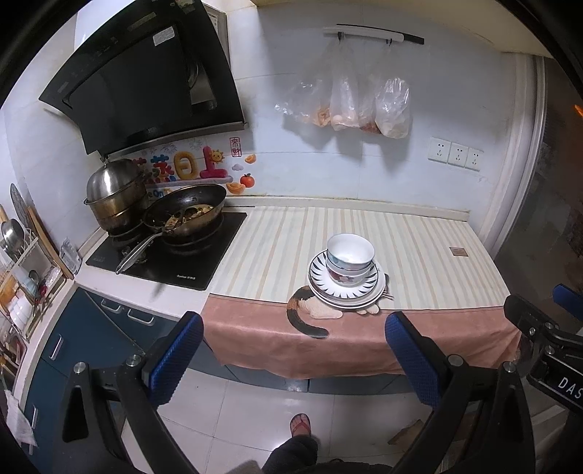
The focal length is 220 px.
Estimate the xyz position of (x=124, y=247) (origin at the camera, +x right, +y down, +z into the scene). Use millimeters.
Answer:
(-697, -1, 737)

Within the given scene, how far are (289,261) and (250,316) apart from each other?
0.689 ft

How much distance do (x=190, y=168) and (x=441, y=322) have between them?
1057 millimetres

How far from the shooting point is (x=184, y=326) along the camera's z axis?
93 millimetres

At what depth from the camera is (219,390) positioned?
1001 mm

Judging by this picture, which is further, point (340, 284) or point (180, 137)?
point (180, 137)

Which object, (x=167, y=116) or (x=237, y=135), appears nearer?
(x=167, y=116)

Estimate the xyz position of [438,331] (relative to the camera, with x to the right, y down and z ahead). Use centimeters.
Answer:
(36.3, 20.9, 44.3)

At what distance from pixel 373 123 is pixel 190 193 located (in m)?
0.707

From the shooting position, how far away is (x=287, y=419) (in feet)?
2.903

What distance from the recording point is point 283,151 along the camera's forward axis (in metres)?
0.765

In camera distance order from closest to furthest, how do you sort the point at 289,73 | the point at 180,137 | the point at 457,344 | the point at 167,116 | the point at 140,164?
the point at 457,344 < the point at 167,116 < the point at 289,73 < the point at 180,137 < the point at 140,164

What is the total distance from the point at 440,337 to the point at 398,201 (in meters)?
0.569

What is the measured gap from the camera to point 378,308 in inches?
20.31

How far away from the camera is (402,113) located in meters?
0.489

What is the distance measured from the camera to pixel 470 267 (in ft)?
1.940

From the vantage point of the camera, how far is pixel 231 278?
0.615 metres

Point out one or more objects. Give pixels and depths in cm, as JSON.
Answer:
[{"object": "black stove", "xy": [171, 261], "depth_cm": 67.0}]
